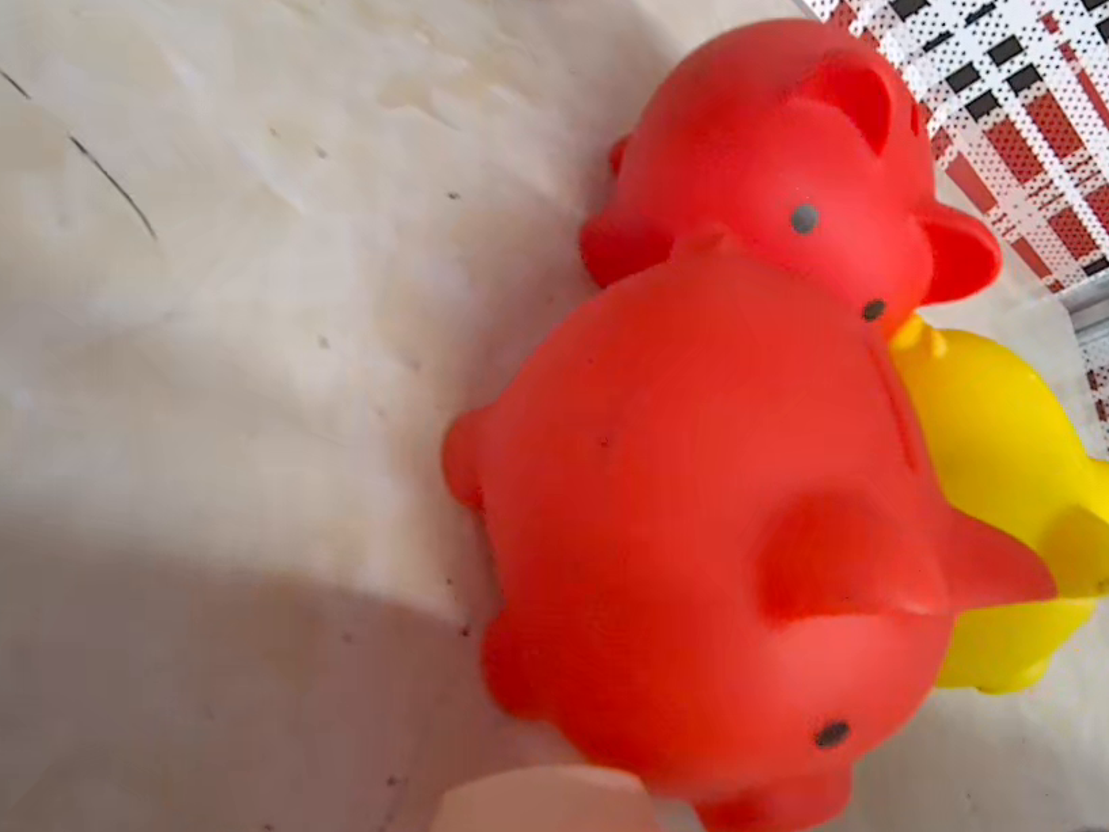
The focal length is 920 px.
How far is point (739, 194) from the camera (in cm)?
25.6
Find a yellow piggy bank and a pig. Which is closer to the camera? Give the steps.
Yellow piggy bank: pixel (1007, 454), depth ≈ 29.8 cm
Pig: pixel (745, 566), depth ≈ 16.9 cm
Depths: 16.9 < 29.8
Answer: pig
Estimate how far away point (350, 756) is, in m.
0.186
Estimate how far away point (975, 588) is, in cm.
18.8
